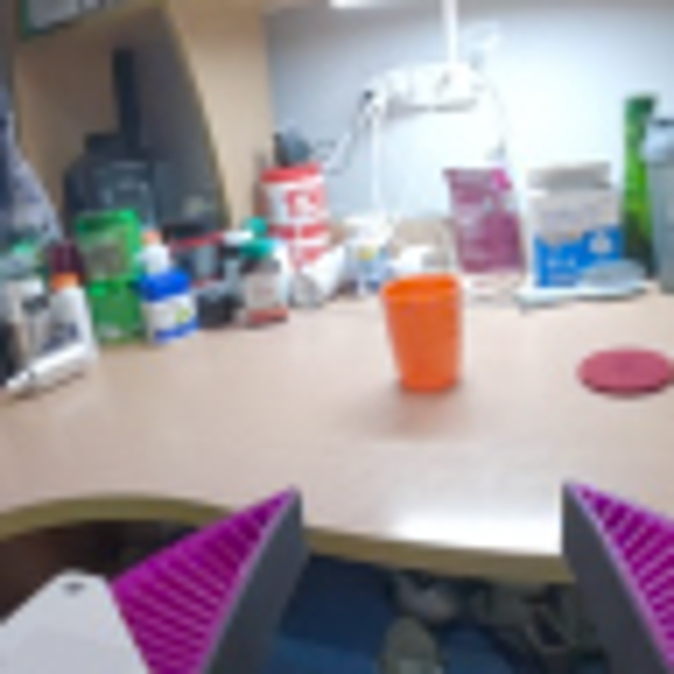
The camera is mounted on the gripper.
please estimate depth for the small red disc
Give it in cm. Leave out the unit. 52.3
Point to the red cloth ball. Not in the image.
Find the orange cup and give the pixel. (424, 326)
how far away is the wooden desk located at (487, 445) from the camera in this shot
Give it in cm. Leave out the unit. 45.8
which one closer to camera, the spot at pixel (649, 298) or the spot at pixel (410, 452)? spot at pixel (410, 452)
